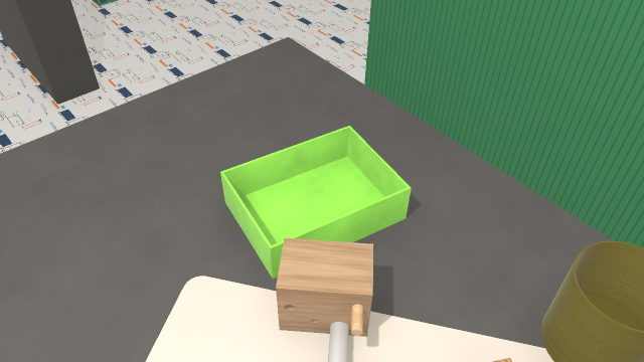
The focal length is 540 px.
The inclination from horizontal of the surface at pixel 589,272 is 90 degrees.
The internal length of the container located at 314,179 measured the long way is 16.2 centimetres.
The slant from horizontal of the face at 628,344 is 90 degrees.
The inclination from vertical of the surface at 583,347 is 0 degrees.
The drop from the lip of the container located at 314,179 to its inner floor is 4.6 centimetres.
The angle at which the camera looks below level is 44 degrees.
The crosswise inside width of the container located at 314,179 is 11.8 centimetres.
